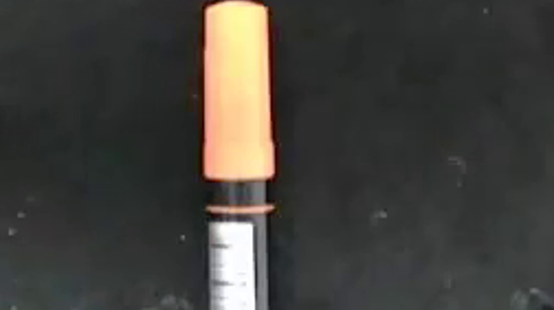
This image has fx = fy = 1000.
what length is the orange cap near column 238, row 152 1.0 inches
